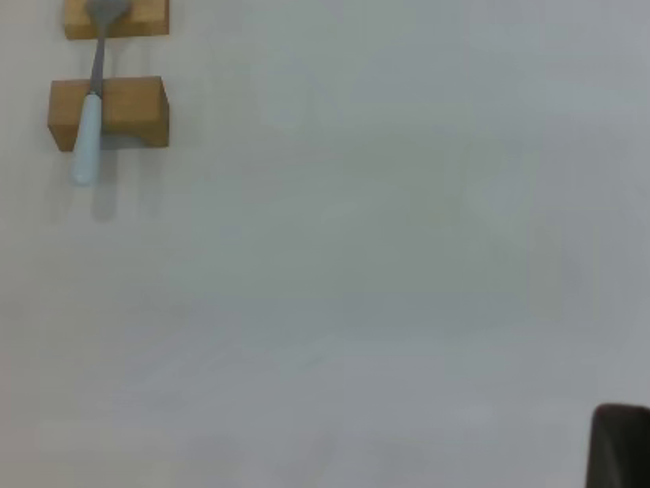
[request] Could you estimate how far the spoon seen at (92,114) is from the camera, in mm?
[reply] Somewhere near 501 mm.
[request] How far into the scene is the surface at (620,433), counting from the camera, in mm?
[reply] 113 mm or so.
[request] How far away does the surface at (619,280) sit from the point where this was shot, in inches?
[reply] 19.9 in from the camera.
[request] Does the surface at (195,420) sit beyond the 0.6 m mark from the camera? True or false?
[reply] false
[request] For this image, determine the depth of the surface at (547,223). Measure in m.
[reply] Around 0.520 m.
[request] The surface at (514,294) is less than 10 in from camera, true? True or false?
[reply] false
